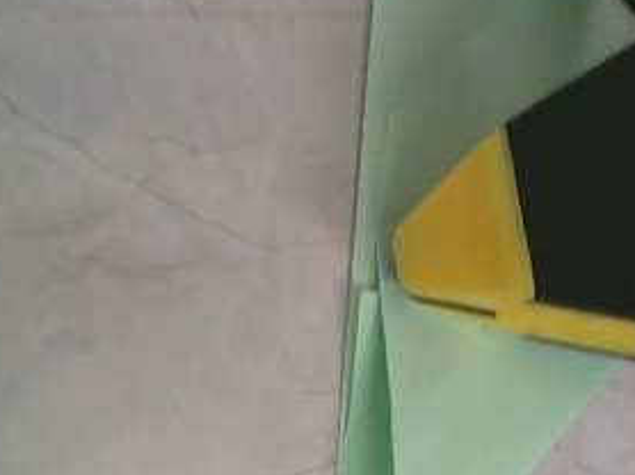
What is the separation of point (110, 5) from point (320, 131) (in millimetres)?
52

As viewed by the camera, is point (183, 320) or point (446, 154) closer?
point (183, 320)

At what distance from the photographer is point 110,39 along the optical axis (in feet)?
0.605

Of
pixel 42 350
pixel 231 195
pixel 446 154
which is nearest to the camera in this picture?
pixel 42 350

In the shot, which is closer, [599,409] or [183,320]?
[183,320]

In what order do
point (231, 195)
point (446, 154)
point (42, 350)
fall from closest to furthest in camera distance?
point (42, 350), point (231, 195), point (446, 154)

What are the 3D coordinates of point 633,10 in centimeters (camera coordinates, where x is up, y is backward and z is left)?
(5.8, -22.9, -8.1)

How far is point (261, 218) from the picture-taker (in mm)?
196

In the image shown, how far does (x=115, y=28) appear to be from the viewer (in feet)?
0.607

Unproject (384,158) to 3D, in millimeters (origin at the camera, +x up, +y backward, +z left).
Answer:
(18, -216, -16)

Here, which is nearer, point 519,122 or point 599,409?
point 519,122

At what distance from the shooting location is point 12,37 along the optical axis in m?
0.174

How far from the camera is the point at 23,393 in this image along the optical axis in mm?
164

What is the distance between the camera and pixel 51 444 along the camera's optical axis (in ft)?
0.540

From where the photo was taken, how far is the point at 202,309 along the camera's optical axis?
185mm

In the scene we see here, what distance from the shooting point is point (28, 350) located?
0.544ft

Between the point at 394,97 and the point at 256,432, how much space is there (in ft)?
0.287

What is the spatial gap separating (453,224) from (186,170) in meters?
0.056

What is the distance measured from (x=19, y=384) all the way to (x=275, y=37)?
9.3 centimetres

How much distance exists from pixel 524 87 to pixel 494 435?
94 millimetres

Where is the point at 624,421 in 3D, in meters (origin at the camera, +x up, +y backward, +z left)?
(-0.053, -0.249, -0.089)

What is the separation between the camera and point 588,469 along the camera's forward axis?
23.9 centimetres

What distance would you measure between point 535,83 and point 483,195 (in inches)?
3.27
